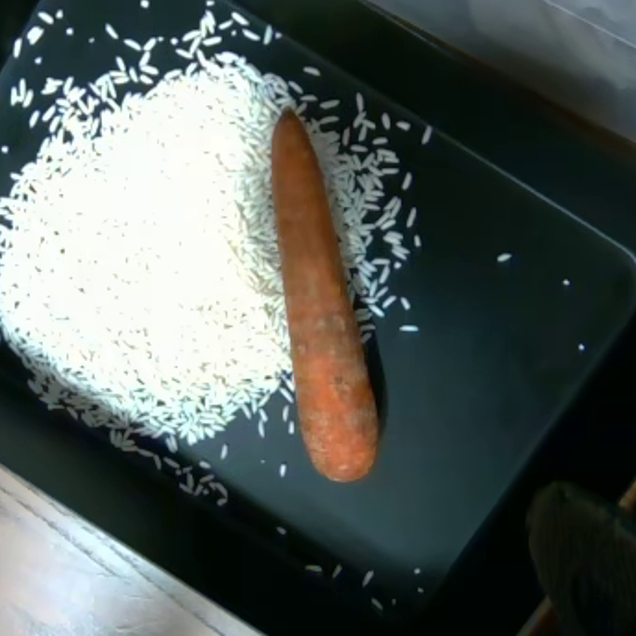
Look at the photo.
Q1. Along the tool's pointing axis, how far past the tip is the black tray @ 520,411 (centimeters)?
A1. It's 11.2 cm.

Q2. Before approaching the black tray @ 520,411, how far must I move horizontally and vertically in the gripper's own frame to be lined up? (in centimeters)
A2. Move 10.2 cm right and 6.1 cm down.

